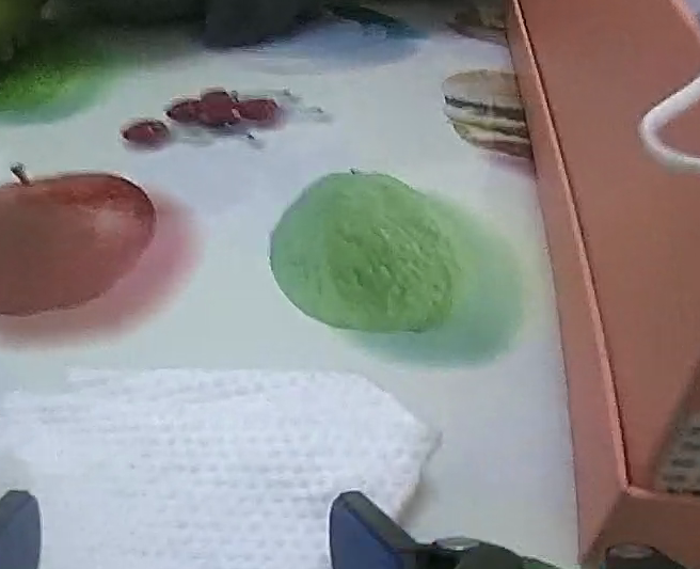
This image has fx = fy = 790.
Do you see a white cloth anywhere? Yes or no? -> Yes
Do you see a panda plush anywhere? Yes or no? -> No
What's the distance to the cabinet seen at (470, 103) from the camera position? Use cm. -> Can't see any cabinet
